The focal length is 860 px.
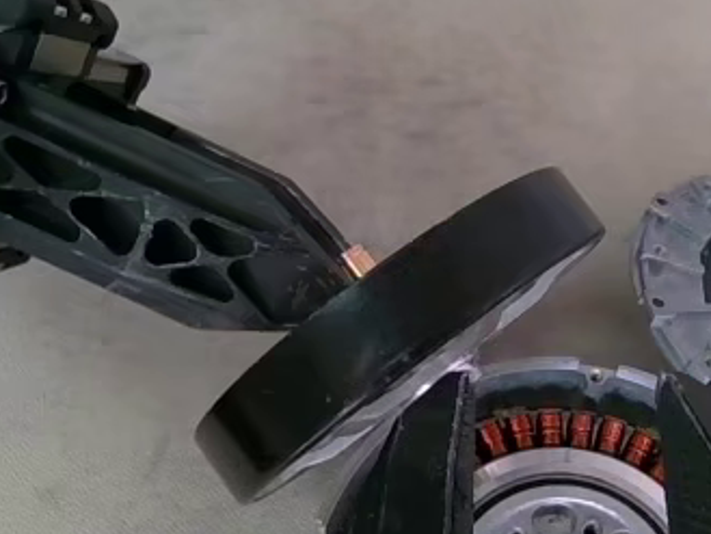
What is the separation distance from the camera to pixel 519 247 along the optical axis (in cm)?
12.9

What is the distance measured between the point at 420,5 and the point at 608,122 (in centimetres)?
7.7

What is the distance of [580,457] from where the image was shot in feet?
0.53

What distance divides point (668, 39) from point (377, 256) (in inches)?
4.73

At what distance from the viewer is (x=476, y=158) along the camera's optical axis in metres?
0.23

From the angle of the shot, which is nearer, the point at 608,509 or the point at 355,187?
the point at 608,509

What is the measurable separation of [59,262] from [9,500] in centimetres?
7.3

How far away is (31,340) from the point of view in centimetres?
21.6

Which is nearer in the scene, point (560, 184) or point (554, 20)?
point (560, 184)

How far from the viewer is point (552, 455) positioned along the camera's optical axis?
16.1 centimetres

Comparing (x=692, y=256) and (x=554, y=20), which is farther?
(x=554, y=20)

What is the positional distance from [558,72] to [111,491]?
0.17 m

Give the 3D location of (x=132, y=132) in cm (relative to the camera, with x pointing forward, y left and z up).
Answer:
(14.1, 3.5, 2.1)

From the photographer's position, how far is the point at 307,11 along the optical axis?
0.28 m

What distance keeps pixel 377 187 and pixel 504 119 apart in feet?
0.14

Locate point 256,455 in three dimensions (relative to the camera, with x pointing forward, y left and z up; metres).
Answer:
(0.125, 0.014, -0.027)

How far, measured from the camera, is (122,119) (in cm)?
14.4

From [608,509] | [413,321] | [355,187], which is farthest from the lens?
[355,187]

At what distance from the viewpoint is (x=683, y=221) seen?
7.28 inches

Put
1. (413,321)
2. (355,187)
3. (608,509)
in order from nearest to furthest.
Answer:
(413,321)
(608,509)
(355,187)

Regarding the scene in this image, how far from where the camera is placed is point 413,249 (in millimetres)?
126

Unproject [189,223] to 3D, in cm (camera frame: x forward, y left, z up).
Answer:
(14.2, 2.6, 0.7)

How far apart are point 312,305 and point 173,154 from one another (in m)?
0.03
